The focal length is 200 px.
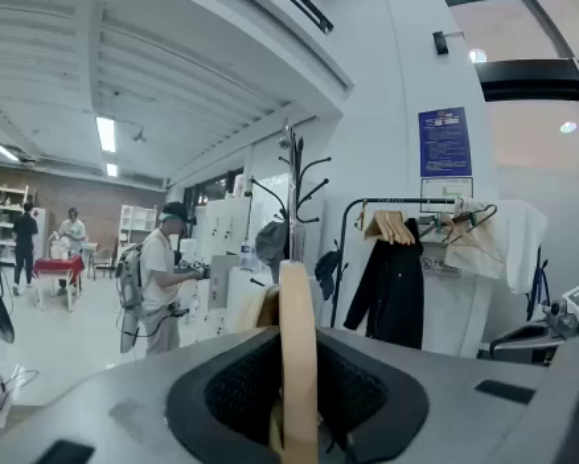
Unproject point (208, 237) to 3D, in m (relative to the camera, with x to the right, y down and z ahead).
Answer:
(-0.857, 0.056, 2.016)

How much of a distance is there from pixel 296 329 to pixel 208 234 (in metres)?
2.126

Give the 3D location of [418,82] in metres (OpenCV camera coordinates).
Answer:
(0.917, -1.058, 1.077)

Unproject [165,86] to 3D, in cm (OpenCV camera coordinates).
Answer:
(-124.1, -147.3, 155.2)

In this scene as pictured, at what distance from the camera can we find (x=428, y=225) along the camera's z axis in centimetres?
99.4

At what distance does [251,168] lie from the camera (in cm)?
239.5

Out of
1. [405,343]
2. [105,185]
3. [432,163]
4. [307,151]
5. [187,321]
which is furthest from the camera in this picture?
[105,185]

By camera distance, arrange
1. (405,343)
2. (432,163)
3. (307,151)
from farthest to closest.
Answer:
(307,151), (432,163), (405,343)

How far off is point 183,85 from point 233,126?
89.1cm

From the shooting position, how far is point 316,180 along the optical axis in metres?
1.655

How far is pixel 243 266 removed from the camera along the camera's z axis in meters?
1.412

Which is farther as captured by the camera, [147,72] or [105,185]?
[105,185]

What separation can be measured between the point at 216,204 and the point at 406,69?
2071mm

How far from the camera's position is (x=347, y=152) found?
58.28 inches

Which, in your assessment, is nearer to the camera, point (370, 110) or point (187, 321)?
point (370, 110)

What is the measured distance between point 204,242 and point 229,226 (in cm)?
54.9

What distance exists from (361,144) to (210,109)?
5.767 feet

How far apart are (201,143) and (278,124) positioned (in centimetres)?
167.8

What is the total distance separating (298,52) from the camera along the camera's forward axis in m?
1.118

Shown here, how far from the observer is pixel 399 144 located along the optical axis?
3.889ft

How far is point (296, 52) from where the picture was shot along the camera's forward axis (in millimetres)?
1110

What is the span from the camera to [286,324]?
82 mm

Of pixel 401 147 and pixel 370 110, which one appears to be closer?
pixel 401 147
